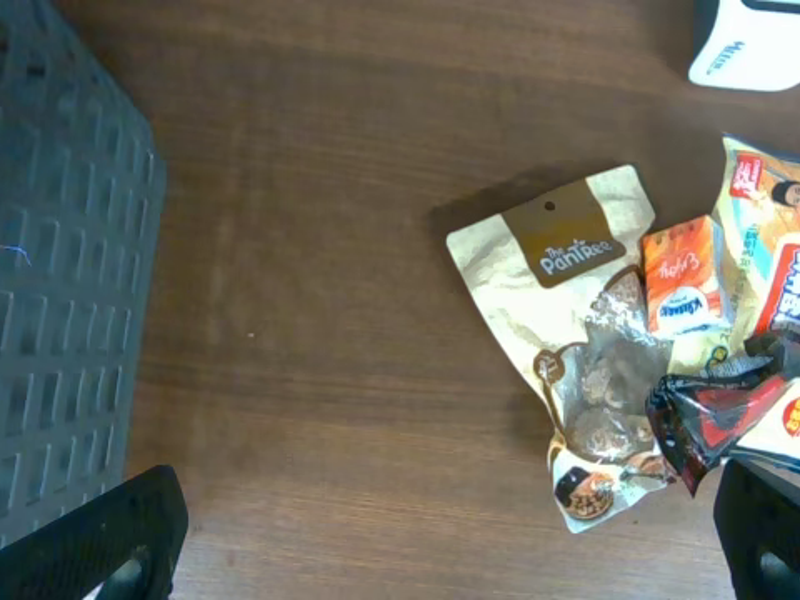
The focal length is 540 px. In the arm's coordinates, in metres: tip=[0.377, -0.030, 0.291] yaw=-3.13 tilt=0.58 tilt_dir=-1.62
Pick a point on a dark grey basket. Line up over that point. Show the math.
Dark grey basket: at (40, 164)
Spot straight below the gripper: (436, 399)
Offset right in the picture ≈ -0.188 m
Offset up in the picture ≈ 0.115 m
Picture right, in the arm's axes = (cos(yaw), sin(yaw)) = (cos(-3.13), sin(-3.13)) = (-1.000, -0.012)
Picture up, in the arm's axes = (-sin(yaw), cos(yaw)) = (0.012, -1.000)
Move = offset right * picture right + offset up * picture up = -0.188 * (-1.000, -0.012) + 0.115 * (0.012, -1.000) = (0.189, -0.113) m
New position = tip + move = (0.377, -0.030) + (0.189, -0.113) = (0.566, -0.143) m
Distance to move = sqrt(0.189^2 + (-0.113)^2) = 0.220 m
Lined up to begin with (within 0.02 m)? 0.220 >= 0.02, so no
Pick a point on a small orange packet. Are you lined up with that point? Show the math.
Small orange packet: at (689, 302)
Spot straight below the gripper: (436, 399)
Offset right in the picture ≈ 0.163 m
Offset up in the picture ≈ 0.065 m
Picture right, in the arm's axes = (cos(yaw), sin(yaw)) = (cos(-3.13), sin(-3.13)) = (-1.000, -0.012)
Picture up, in the arm's axes = (-sin(yaw), cos(yaw)) = (0.012, -1.000)
Move = offset right * picture right + offset up * picture up = 0.163 * (-1.000, -0.012) + 0.065 * (0.012, -1.000) = (-0.162, -0.067) m
New position = tip + move = (0.377, -0.030) + (-0.162, -0.067) = (0.215, -0.097) m
Distance to move = sqrt((-0.162)^2 + (-0.067)^2) = 0.175 m
Lined up (within 0.02 m)? 0.175 >= 0.02, so no
